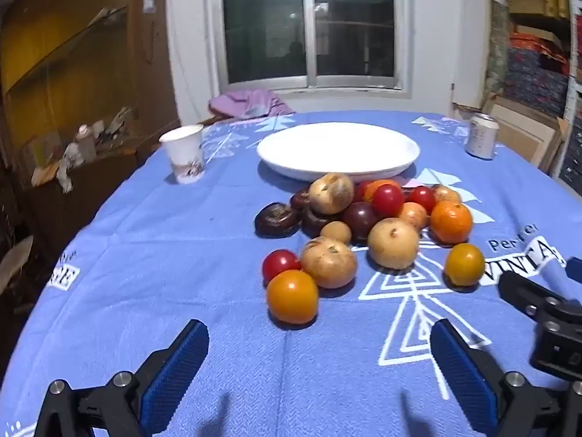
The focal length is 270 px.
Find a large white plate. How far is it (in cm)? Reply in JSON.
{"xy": [306, 151], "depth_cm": 48.6}
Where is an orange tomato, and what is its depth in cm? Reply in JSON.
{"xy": [292, 291], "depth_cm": 18.2}
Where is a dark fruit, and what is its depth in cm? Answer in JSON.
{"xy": [277, 220], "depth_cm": 28.0}
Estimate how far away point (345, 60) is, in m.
1.351
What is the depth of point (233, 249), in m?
0.281
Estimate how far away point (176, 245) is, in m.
0.295
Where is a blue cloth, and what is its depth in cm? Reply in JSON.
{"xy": [336, 422], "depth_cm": 13.3}
